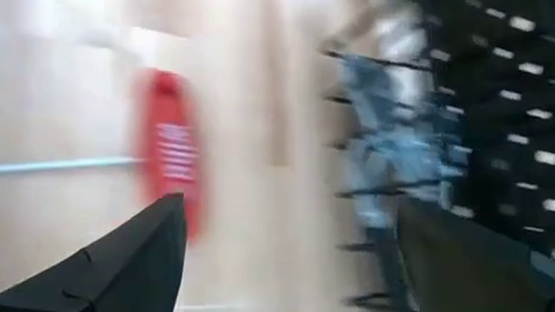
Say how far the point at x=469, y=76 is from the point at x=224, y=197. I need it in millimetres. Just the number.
165

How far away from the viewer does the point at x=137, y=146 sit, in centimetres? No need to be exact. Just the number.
19

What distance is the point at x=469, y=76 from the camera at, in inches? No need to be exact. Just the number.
10

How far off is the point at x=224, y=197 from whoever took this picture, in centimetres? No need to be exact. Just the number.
21

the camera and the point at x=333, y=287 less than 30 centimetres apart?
yep

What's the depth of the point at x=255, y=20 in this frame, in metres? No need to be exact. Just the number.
0.24

